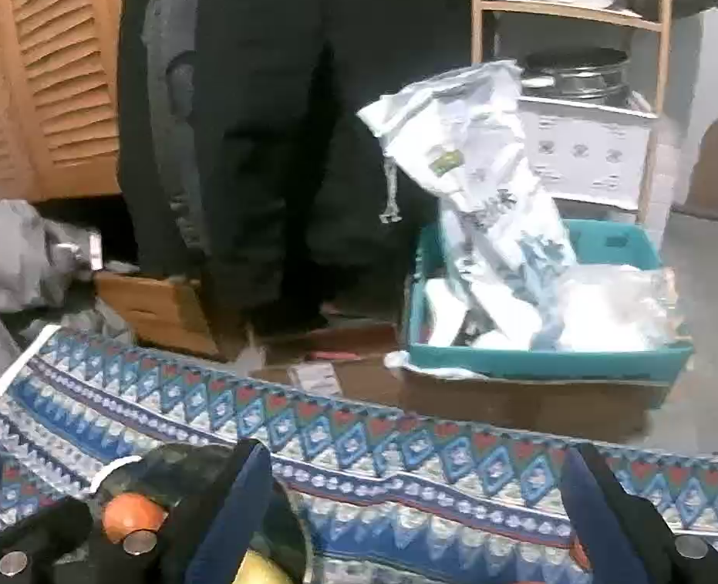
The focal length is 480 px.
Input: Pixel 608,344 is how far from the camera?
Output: 503 mm
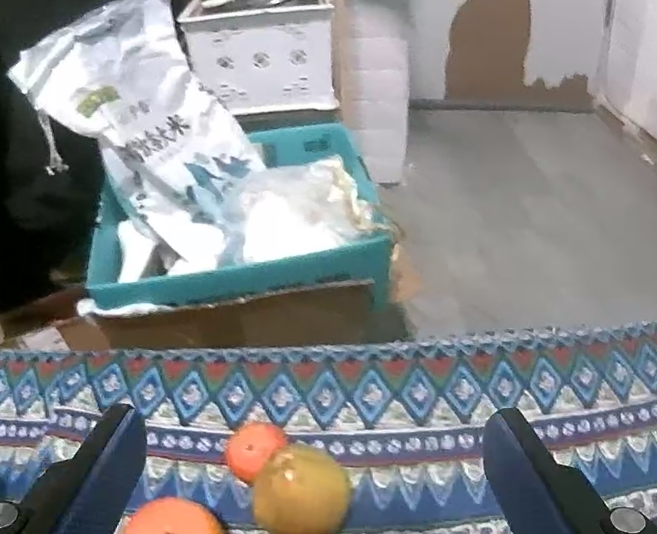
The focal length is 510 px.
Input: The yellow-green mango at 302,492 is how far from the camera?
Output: 274 mm
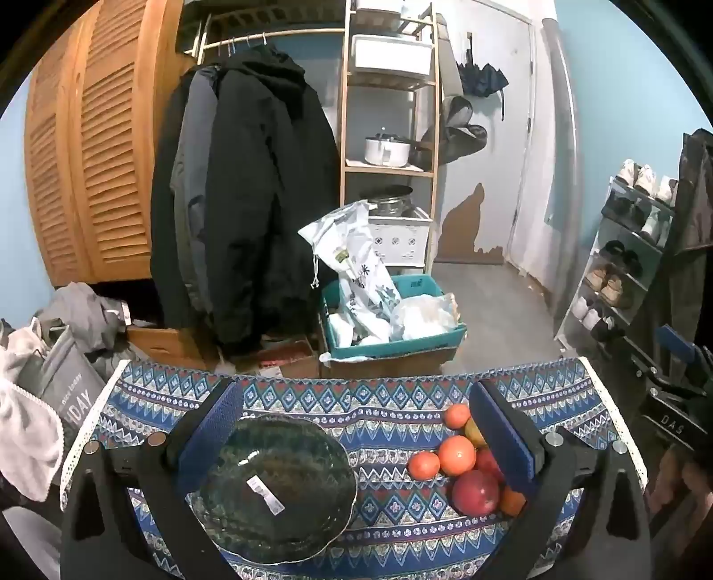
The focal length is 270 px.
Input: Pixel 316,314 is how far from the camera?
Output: 752 mm
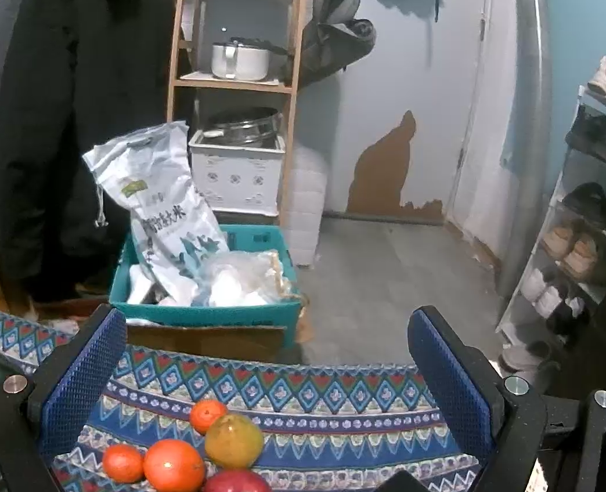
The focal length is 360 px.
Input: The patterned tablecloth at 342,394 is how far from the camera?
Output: 452 mm
